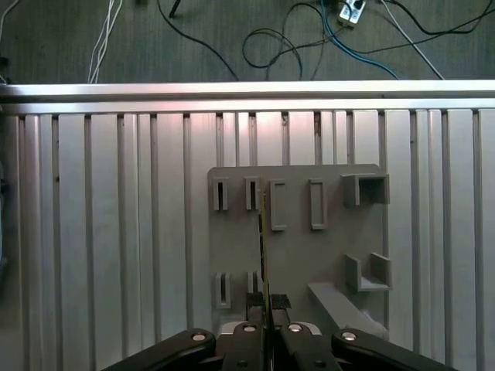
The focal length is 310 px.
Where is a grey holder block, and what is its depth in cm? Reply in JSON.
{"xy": [379, 280], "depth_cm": 34.0}
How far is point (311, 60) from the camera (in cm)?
119.5
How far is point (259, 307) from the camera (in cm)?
14.1
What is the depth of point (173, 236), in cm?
36.8
